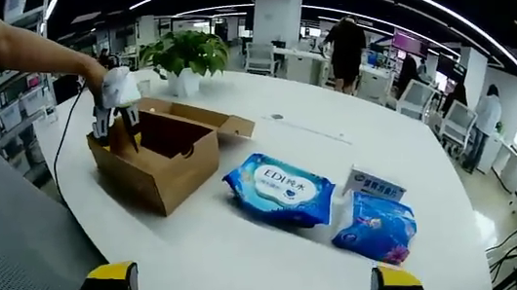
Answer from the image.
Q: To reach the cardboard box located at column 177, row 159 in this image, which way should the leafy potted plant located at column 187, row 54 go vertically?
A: down
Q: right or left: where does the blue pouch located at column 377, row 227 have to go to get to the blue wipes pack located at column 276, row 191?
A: left
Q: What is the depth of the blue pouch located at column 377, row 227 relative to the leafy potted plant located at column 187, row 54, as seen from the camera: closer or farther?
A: closer
